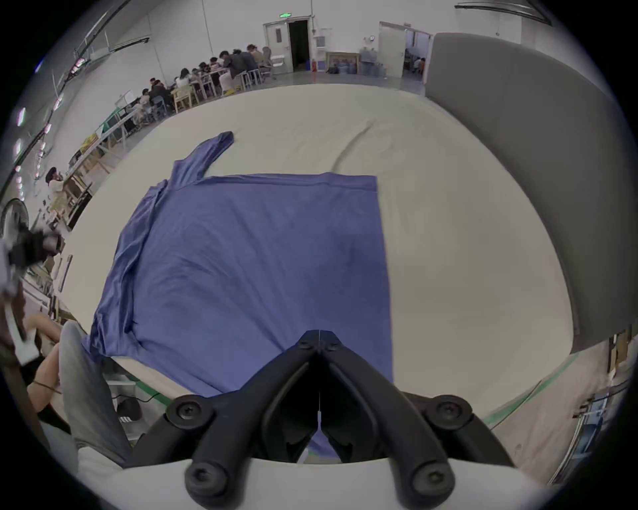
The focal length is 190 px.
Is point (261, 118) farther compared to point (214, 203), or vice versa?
point (261, 118)

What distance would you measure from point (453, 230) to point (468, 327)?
160 millimetres

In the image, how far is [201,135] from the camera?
53.3 cm

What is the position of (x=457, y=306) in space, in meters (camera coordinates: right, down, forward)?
(0.186, 0.068, 0.204)

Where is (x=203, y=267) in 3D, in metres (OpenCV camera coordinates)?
(-0.177, 0.018, 0.257)

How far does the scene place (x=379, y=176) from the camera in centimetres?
33.4

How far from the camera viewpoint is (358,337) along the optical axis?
202 mm

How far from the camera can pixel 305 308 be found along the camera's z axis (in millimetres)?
223

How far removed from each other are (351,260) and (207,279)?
0.211 m

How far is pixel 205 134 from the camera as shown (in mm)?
531

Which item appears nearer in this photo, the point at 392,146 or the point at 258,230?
the point at 258,230

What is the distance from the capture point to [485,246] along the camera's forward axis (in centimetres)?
24.5

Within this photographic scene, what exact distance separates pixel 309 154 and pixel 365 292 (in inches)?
12.57

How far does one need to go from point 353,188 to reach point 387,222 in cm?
9.3

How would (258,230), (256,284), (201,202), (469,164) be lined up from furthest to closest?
(469,164), (201,202), (258,230), (256,284)

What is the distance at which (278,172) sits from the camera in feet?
1.153

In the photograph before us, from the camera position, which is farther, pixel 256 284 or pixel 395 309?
pixel 256 284

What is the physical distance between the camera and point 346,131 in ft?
1.453

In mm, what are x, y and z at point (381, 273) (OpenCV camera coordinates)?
(82, 23, 238)

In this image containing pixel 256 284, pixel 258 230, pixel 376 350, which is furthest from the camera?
pixel 258 230

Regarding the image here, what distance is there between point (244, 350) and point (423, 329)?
0.220m

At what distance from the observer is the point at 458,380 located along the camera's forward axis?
156 mm

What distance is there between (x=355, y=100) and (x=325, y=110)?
0.205 metres
